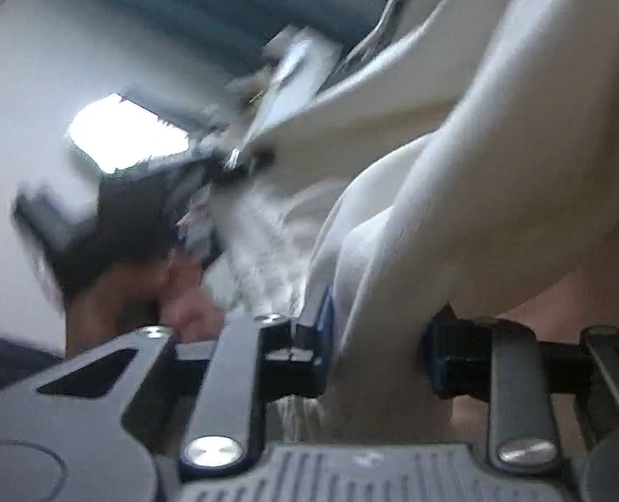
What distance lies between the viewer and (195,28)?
2.225 m

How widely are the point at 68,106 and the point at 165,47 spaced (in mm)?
581

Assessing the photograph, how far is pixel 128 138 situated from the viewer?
6.856 feet

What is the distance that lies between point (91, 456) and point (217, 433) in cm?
1.7

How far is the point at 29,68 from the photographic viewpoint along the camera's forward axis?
1992 millimetres

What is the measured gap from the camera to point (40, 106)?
1.957 metres

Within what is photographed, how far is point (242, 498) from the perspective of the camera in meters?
0.057

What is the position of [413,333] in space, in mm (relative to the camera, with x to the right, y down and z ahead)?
(21, 17, 105)

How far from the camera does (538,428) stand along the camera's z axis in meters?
0.065

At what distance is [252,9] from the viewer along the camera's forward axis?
6.769 feet

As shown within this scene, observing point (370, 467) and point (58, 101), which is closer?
point (370, 467)

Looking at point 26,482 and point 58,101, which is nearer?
point 26,482

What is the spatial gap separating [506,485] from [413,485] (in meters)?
0.011

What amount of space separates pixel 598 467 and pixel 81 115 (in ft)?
7.496

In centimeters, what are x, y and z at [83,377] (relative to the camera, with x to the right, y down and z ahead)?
(-3.8, 2.2, 8.3)

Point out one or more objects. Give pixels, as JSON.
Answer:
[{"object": "cream garment", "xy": [564, 69]}]

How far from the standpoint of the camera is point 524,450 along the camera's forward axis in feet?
0.202
